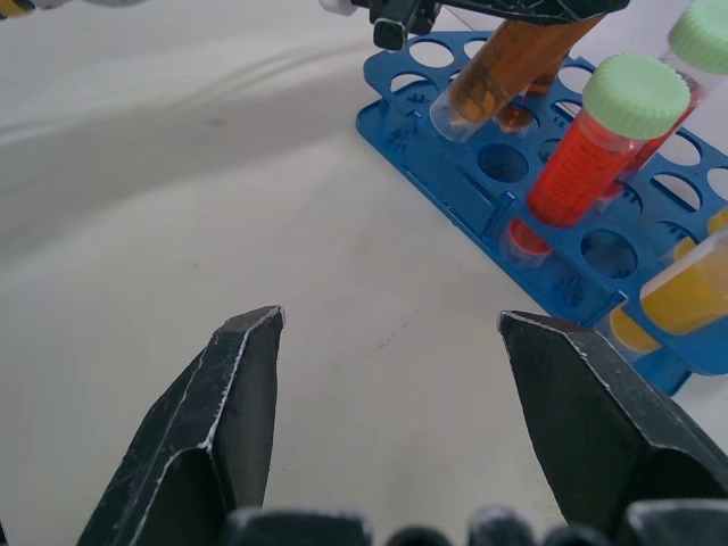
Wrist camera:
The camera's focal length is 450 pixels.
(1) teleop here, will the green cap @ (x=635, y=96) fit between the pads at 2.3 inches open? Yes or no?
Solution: Yes.
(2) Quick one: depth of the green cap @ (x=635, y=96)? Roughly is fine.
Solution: 0.16 metres from the camera.
